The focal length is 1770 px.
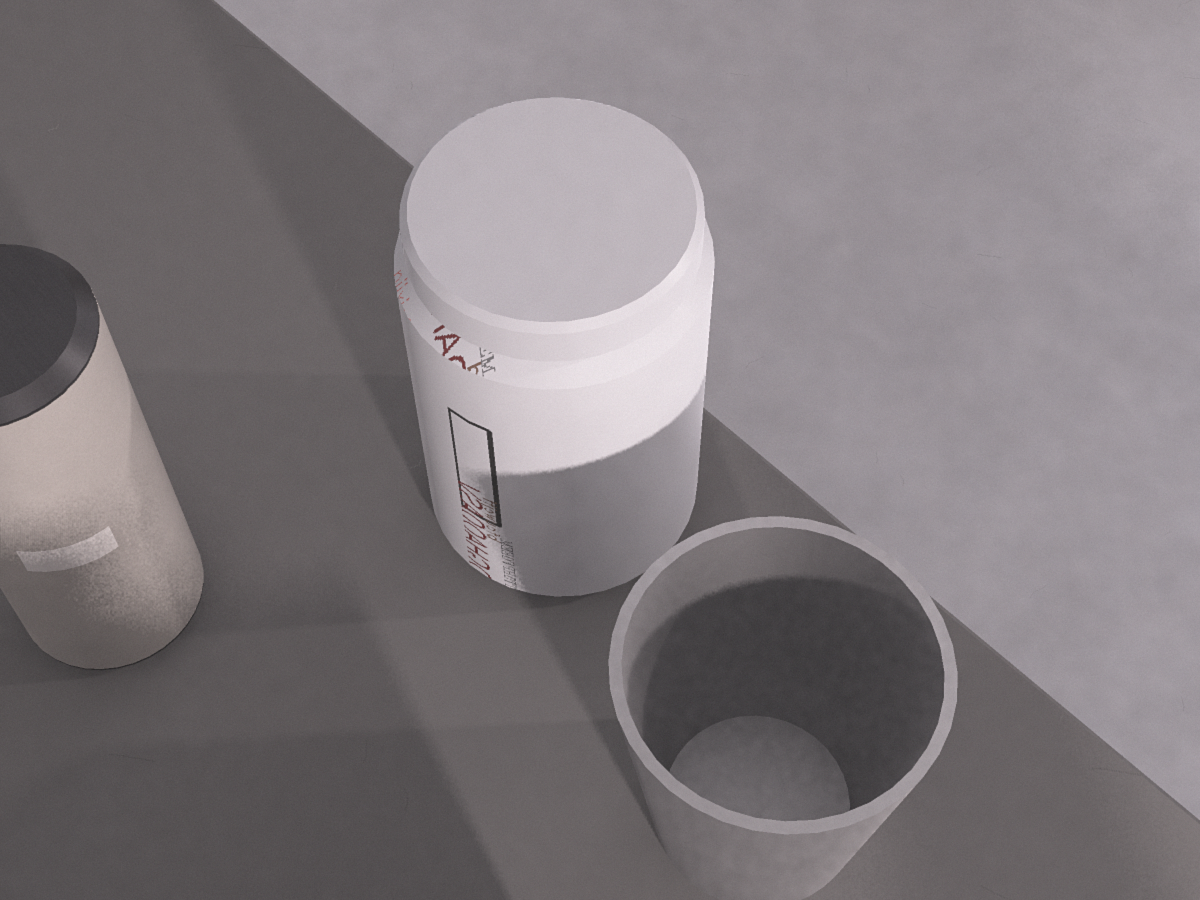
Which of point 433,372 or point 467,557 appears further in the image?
point 467,557

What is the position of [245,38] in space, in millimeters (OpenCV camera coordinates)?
(-128, -149, 642)

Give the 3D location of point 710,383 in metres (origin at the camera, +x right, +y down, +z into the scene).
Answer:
(0.083, -0.050, 1.327)

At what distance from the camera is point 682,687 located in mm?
468

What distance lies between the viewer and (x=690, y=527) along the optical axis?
0.532 metres

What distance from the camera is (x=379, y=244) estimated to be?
591 mm

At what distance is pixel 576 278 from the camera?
1.364ft

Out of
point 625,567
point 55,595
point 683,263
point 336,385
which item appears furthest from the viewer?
point 336,385

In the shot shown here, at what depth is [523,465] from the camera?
0.454 m

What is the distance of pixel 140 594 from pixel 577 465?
0.415 ft

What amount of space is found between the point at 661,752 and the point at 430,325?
13.2cm

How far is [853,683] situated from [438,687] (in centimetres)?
12.0

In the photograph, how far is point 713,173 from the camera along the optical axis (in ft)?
4.715

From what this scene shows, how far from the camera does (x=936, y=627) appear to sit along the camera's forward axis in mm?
415

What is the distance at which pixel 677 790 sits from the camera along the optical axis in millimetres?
394

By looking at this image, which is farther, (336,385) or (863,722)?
(336,385)

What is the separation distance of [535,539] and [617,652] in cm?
8.0
